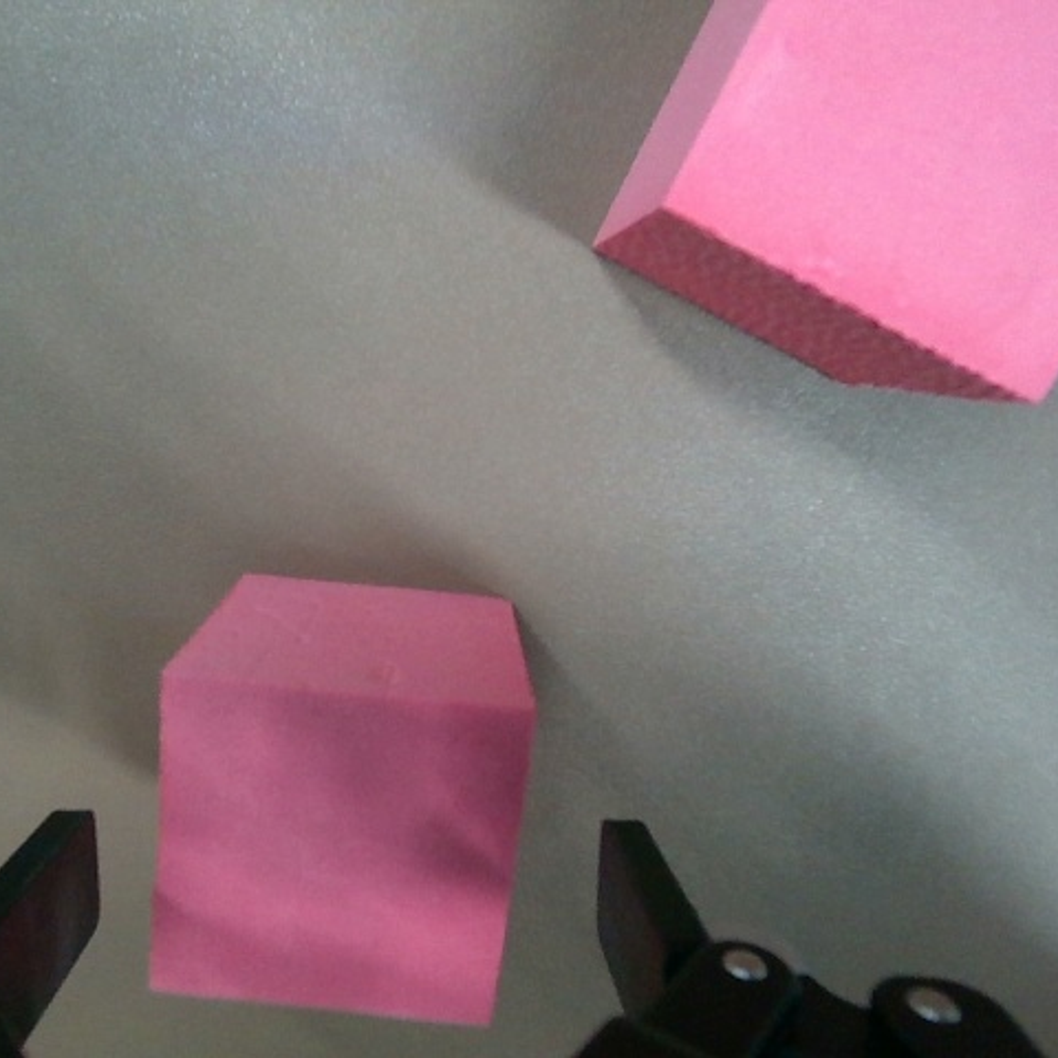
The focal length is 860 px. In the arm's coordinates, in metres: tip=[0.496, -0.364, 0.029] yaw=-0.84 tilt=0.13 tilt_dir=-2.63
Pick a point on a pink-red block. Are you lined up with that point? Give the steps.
Pink-red block: pixel (344, 796)
Going straight down, the gripper lands at: (350, 861)
Gap right in the image ≈ 0.003 m
Gap up in the image ≈ 0.027 m
Image right, in the arm's axes = (cos(yaw), sin(yaw)) = (cos(-0.84), sin(-0.84)) = (0.667, -0.745)
Image up, in the arm's axes = (-sin(yaw), cos(yaw)) = (0.745, 0.667)
Move = gap right × image right + gap up × image up = 0.003 × (0.667, -0.745) + 0.027 × (0.745, 0.667) = (0.022, 0.016) m
Target = tip + move = (0.496, -0.364) + (0.022, 0.016) = (0.518, -0.348) m
Distance to move = √(0.022² + 0.016²) = 0.027 m
Lined up (within 0.02 m)? 0.027 ≥ 0.02, so no
